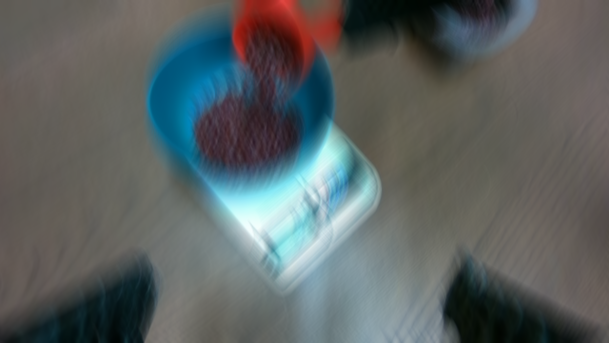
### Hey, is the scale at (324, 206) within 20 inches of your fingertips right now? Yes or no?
Yes.

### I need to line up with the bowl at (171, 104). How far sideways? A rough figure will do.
Left: 5 inches.

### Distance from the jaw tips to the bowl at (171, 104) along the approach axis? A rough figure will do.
9 inches.

